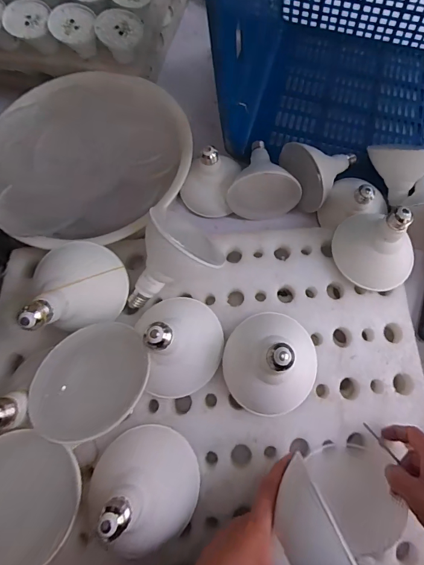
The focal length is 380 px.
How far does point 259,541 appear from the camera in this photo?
0.401m

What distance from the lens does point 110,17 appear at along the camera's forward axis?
0.511 m

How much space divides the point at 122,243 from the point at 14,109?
0.809 feet

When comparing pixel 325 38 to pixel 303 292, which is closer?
pixel 303 292

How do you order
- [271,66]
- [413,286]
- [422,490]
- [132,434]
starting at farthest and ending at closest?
1. [271,66]
2. [413,286]
3. [132,434]
4. [422,490]

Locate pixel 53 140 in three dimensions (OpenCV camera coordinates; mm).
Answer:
(-210, -197, 524)

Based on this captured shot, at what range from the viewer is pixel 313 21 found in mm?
658

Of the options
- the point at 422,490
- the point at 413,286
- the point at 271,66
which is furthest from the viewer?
the point at 271,66

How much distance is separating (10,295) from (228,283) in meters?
0.296

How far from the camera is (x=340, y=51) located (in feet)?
2.145

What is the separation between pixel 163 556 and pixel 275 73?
2.361 feet

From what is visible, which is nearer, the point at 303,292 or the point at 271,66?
the point at 303,292

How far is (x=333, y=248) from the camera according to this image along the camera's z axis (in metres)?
0.510

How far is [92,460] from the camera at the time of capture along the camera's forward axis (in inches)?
19.74

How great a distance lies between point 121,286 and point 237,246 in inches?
6.37

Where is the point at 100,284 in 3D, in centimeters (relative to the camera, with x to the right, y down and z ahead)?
(-12.7, -0.5, 49.2)

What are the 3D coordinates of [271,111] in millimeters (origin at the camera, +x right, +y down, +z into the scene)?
(110, -317, 641)

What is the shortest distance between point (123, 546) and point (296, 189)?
45.0cm

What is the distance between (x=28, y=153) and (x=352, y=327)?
487 millimetres

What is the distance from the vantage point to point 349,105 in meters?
0.635

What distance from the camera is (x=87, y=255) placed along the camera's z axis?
0.502m

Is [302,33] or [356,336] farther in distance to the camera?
[302,33]

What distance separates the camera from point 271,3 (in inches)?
25.27
